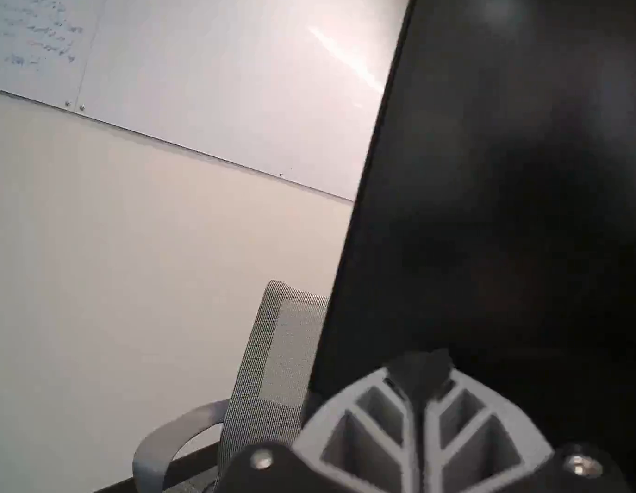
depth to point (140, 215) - 1.435 meters.
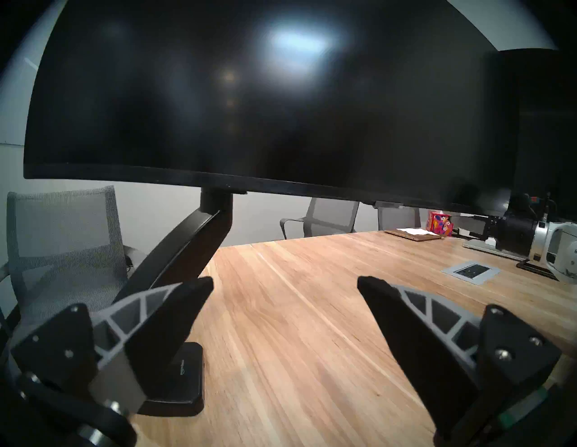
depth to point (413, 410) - 0.199 meters.
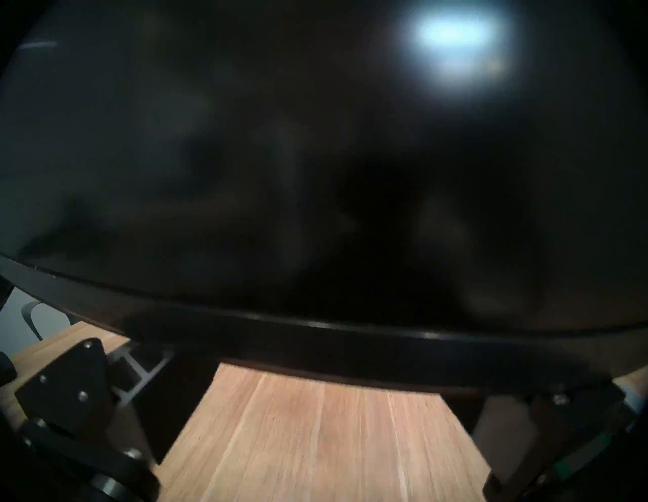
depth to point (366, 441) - 0.227 meters.
